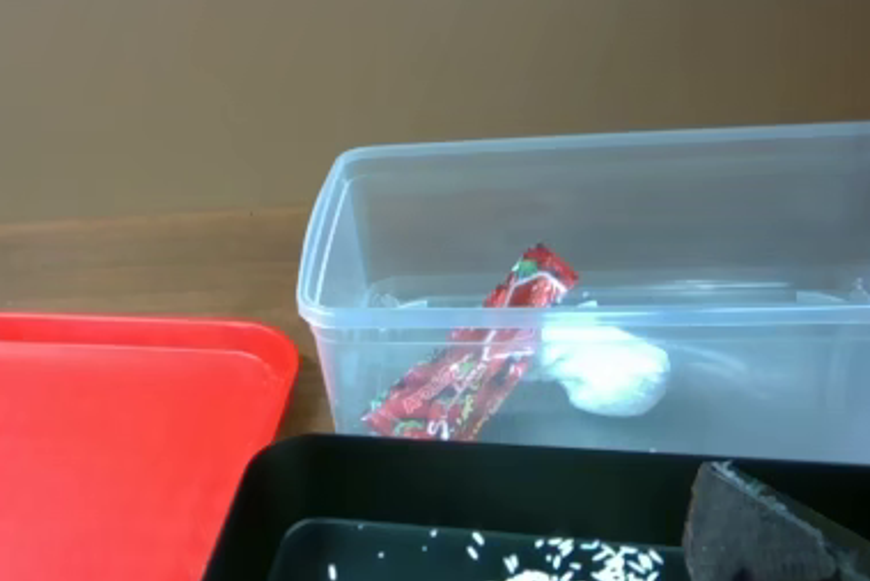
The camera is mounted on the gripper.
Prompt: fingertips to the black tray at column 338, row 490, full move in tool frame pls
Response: right: 0.1 inches, down: 6.5 inches, forward: 6.7 inches

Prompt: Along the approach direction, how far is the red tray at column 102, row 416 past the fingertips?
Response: 9.8 inches

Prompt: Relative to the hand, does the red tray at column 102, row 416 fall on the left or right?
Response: left

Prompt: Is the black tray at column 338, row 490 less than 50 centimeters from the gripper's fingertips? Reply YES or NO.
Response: YES

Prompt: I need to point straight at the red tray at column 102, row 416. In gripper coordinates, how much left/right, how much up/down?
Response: left: 4.9 inches, down: 7.5 inches

